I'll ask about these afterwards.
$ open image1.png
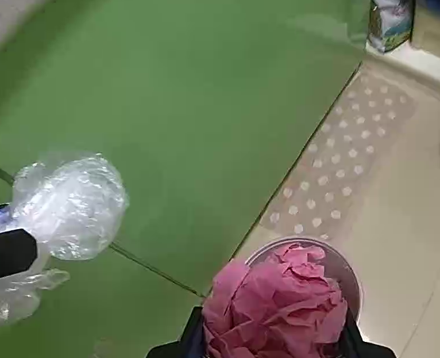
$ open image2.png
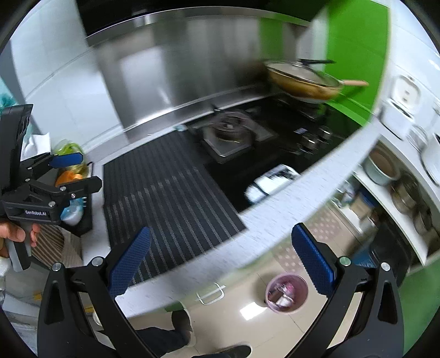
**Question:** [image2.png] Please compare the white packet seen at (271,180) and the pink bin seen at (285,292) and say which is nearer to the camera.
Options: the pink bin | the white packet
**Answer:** the white packet

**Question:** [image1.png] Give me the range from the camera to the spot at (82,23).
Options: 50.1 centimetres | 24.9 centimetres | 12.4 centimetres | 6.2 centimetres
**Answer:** 24.9 centimetres

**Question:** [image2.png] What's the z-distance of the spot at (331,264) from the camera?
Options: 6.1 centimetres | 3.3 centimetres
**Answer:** 6.1 centimetres

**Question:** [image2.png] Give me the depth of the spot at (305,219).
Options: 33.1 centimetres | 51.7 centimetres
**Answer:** 33.1 centimetres

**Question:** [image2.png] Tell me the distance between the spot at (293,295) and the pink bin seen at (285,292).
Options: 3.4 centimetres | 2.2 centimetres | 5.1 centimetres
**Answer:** 5.1 centimetres

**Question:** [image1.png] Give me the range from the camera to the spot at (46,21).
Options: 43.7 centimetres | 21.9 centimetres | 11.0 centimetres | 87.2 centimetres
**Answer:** 21.9 centimetres

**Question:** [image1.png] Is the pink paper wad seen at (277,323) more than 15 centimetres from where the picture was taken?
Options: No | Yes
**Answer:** No

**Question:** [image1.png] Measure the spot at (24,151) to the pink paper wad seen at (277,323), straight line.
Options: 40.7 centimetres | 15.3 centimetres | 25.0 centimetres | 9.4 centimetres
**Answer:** 25.0 centimetres

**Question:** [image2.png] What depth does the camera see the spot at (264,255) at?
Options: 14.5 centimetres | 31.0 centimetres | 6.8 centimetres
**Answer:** 31.0 centimetres

